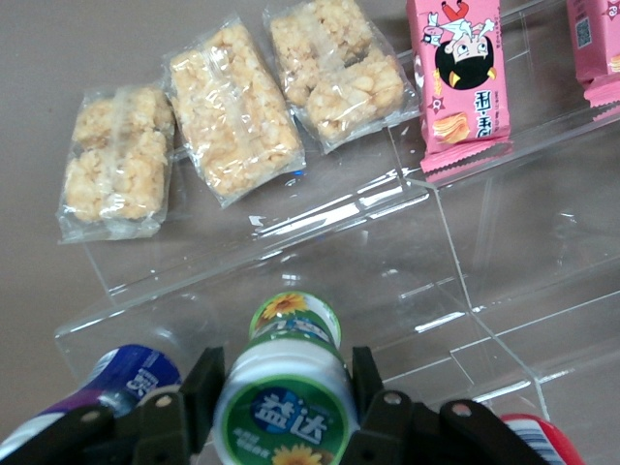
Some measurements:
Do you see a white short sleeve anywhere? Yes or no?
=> no
Need to know if the spot at [514, 429] is further from the camera than the spot at [290, 206]. Yes or no?
=> no
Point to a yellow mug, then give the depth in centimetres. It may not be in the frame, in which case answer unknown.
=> unknown
Which one is less deep in the scene, the spot at [338, 382] or the spot at [121, 418]?
=> Weighing the spot at [338, 382] against the spot at [121, 418] for camera distance, the nearer is the spot at [121, 418].
The spot at [556, 323] from the gum at [286, 388], distance? It may not be in the frame, in which case answer unknown.
=> The distance separating the spot at [556, 323] and the gum at [286, 388] is roughly 27.6 centimeters.
